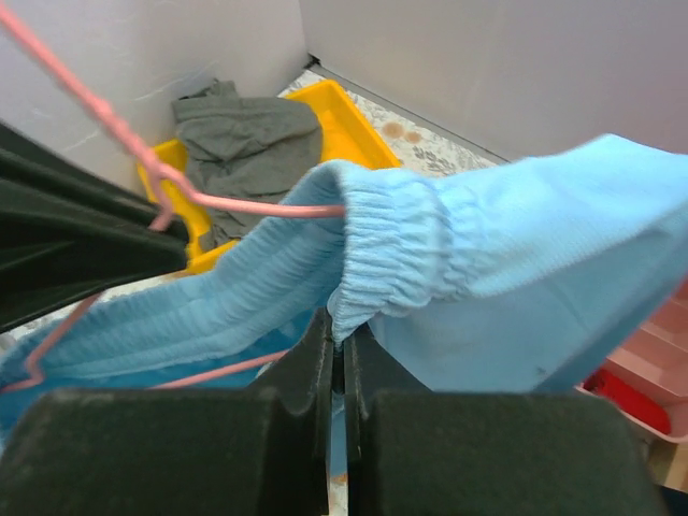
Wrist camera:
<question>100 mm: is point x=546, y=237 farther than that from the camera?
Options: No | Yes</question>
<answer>Yes</answer>
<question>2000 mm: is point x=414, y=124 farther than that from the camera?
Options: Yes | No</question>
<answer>No</answer>
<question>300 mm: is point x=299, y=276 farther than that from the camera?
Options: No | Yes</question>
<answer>No</answer>
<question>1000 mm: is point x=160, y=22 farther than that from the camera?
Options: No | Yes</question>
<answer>No</answer>
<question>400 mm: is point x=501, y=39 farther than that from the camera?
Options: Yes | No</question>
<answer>Yes</answer>
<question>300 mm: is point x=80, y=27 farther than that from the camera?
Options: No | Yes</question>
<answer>Yes</answer>
